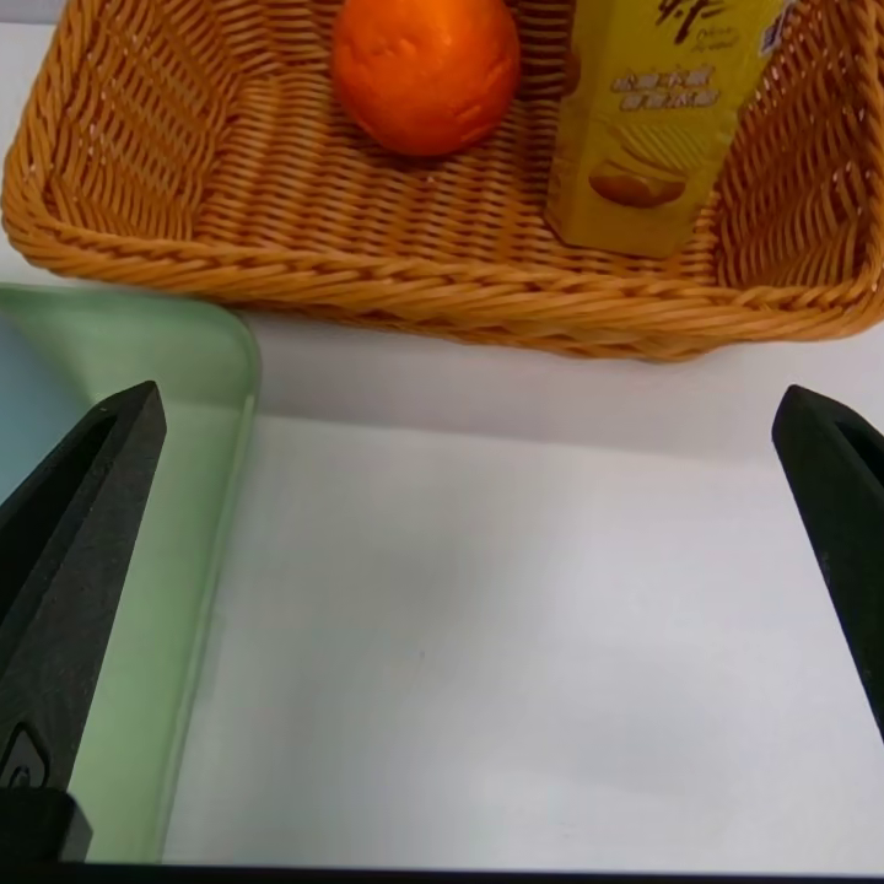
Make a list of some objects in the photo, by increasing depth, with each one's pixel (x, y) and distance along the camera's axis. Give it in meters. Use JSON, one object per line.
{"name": "yellow box", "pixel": [657, 91], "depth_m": 0.248}
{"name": "orange fruit", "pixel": [421, 77], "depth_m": 0.295}

